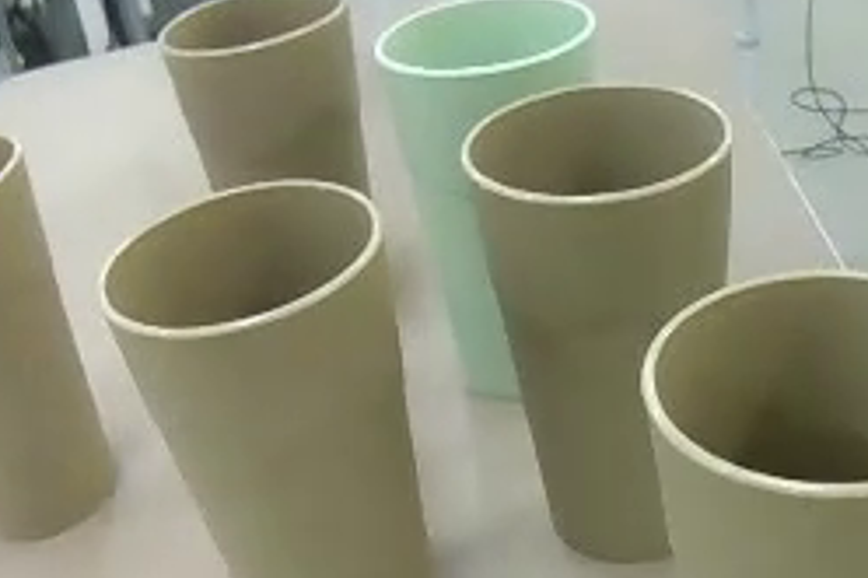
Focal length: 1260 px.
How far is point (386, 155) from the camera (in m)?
0.77
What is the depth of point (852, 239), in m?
2.44
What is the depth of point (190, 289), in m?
0.40
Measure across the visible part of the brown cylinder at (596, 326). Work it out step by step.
Physical size ≈ 16.9 cm
Endpoints: (596, 89), (596, 555)
Apparent size = 555 - 89 = 466 px
